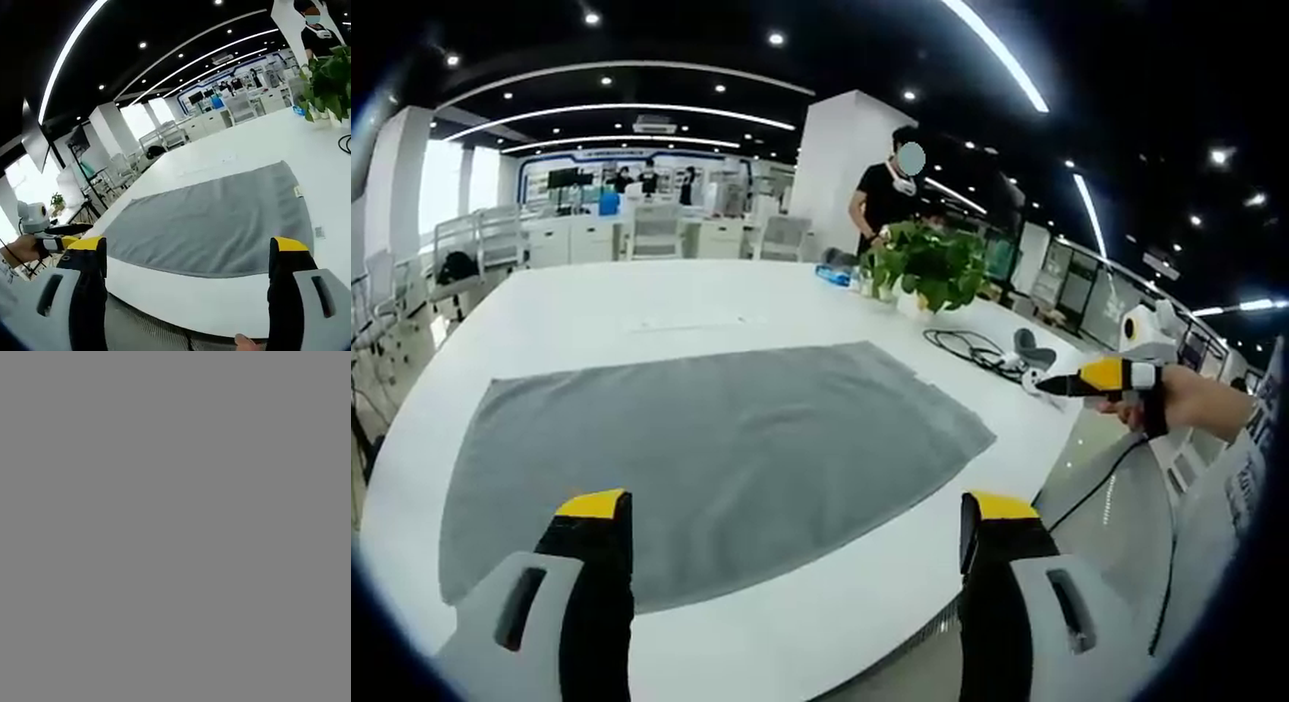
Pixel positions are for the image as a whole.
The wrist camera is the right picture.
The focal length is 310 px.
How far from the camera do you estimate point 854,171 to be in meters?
3.072

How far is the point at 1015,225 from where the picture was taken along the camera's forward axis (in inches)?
66.12

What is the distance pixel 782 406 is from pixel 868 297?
2.290ft

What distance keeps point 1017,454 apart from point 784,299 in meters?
0.646

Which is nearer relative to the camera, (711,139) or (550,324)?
(550,324)

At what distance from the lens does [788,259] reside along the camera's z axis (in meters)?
3.017

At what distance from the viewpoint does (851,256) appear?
1044 millimetres

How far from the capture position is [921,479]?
1.079 feet

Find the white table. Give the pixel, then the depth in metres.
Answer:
(616, 299), 0.611 metres

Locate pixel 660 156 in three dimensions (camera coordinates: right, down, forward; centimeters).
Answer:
(-301.3, -397.1, 471.3)

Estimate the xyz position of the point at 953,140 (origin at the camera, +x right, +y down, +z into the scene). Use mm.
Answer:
(2107, -3172, 3398)

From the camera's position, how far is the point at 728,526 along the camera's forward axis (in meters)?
0.234

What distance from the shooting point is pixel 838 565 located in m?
0.219

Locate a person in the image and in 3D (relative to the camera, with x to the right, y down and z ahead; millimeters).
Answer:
[886,190], at (451, -987, 1627)

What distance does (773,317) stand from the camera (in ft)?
2.241

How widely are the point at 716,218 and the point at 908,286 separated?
8.072ft

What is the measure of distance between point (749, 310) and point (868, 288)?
45.8 cm

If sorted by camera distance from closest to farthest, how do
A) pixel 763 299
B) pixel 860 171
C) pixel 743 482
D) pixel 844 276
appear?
1. pixel 743 482
2. pixel 763 299
3. pixel 844 276
4. pixel 860 171

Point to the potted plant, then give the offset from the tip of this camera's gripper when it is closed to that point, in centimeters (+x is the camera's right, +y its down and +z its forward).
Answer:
(925,263), offset (31.7, -30.3, 65.7)

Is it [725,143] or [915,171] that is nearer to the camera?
[915,171]
